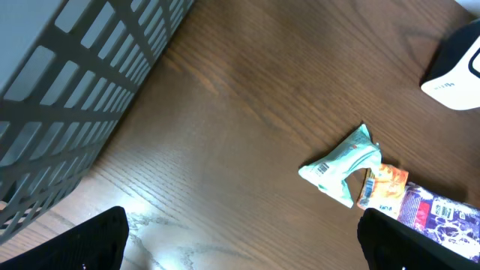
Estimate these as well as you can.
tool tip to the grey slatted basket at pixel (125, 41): 15.9 centimetres
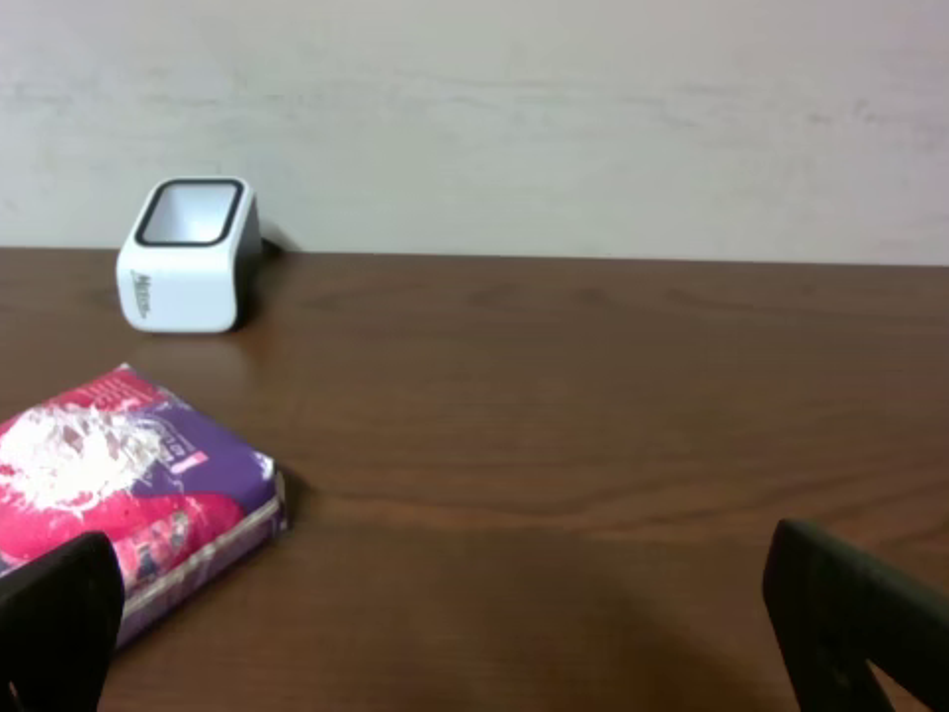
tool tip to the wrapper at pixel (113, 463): 21.8 centimetres
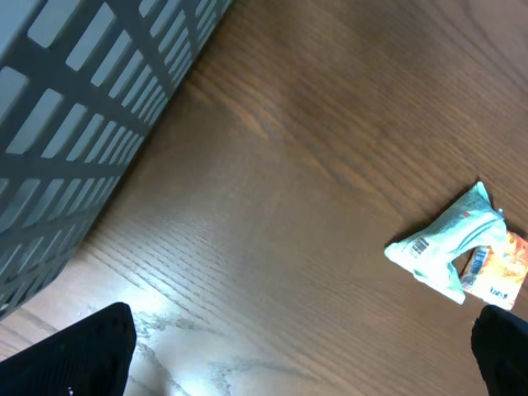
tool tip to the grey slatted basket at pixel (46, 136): 12.7 centimetres
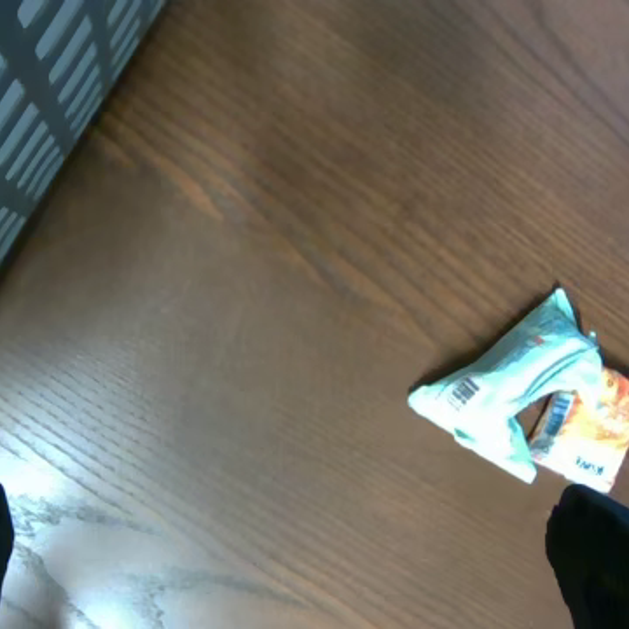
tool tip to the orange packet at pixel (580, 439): 33.5 centimetres
